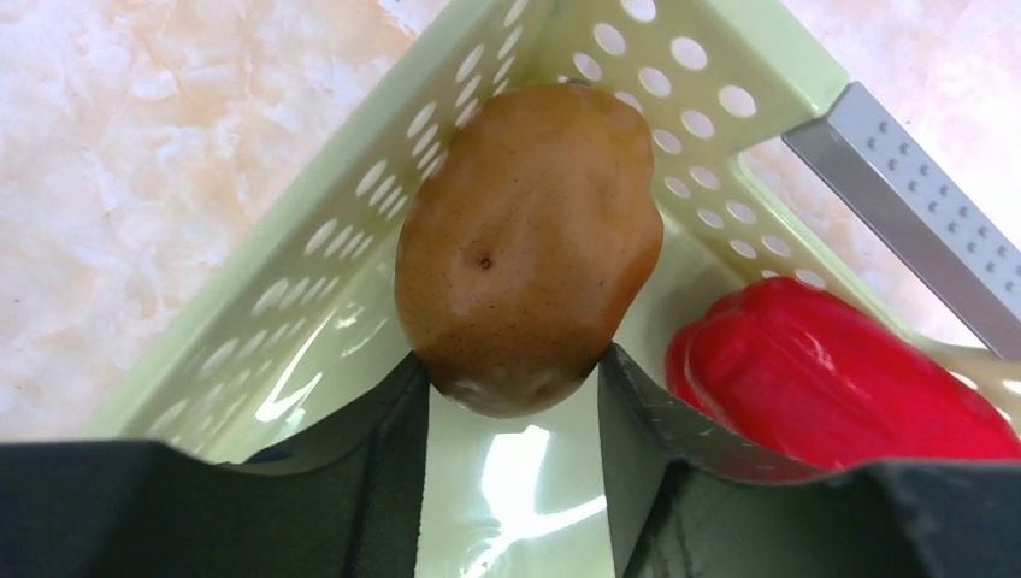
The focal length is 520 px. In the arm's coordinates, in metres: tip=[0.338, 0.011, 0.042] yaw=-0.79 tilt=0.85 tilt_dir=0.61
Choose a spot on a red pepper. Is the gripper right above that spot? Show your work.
Red pepper: at (785, 366)
Spot straight below the gripper: (518, 356)
Offset right in the picture: about 0.069 m
Offset up in the picture: about 0.000 m
Picture right, in the arm's axes = (cos(yaw), sin(yaw)) = (cos(-0.79), sin(-0.79)) = (0.704, -0.710)
Picture up, in the arm's axes = (-sin(yaw), cos(yaw)) = (0.710, 0.704)
Move = offset right * picture right + offset up * picture up = 0.069 * (0.704, -0.710) + 0.000 * (0.710, 0.704) = (0.049, -0.049) m
Goal = tip + move = (0.338, 0.011) + (0.049, -0.049) = (0.387, -0.038) m
Length of the move = sqrt(0.049^2 + (-0.049)^2) = 0.069 m
Lined up (within 0.02 m)? 0.069 >= 0.02, so no
